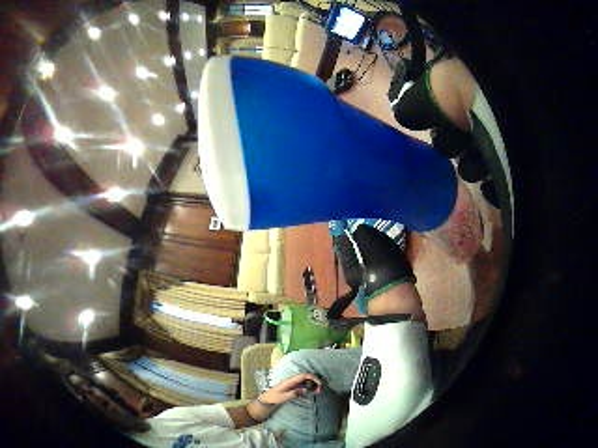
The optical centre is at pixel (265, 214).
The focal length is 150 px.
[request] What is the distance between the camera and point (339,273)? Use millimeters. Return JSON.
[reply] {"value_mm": 347}
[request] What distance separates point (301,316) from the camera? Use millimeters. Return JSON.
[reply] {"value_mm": 695}
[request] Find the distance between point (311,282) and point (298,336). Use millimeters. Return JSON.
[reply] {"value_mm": 434}
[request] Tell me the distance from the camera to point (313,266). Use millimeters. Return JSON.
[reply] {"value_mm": 520}
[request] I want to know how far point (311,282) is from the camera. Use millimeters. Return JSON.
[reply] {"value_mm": 488}
